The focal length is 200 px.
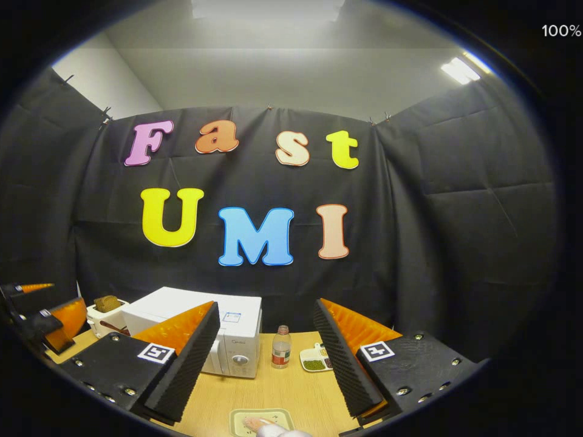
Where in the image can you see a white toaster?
[105, 315]

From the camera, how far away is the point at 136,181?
2.456 feet

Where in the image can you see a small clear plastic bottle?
(282, 347)

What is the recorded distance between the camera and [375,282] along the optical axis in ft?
3.06

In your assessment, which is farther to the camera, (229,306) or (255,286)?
(255,286)

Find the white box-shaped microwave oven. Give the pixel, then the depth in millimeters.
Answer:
[242, 344], 371 millimeters

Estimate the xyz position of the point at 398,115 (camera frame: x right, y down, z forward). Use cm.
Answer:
(65.1, -67.8, 86.3)

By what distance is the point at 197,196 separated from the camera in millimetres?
828

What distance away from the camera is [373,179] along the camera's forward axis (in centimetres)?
102.7

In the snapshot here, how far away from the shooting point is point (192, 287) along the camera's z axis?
0.78 metres

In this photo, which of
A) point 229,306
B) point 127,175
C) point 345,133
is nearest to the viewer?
point 229,306

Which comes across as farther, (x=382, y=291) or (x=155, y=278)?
(x=382, y=291)

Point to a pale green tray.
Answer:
[262,420]

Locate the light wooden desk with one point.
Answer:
(289, 388)

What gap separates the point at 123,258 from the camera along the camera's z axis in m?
0.68

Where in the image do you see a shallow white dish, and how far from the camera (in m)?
[316,359], 0.510 m

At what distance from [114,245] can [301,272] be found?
0.97 metres

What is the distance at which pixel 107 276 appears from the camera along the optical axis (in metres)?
0.61

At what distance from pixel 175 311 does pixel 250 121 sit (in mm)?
1053

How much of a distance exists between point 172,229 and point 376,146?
49.52 inches

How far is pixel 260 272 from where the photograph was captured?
2.828 ft

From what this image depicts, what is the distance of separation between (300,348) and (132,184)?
3.819 feet

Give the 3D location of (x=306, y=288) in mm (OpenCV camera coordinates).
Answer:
(79, 382, 887)
